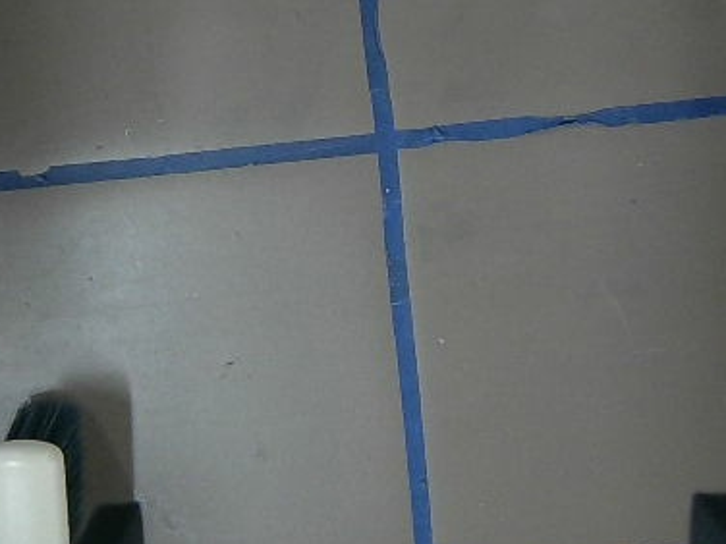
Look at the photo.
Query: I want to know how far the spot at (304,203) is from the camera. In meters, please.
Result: 0.461 meters
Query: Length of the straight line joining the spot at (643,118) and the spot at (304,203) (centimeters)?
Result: 17.6 centimeters
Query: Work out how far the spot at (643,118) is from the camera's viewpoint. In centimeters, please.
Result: 44.8 centimeters
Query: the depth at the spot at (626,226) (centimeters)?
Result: 46.1 centimeters
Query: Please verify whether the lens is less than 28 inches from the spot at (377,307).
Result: yes
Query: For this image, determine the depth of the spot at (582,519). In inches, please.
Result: 19.6 inches
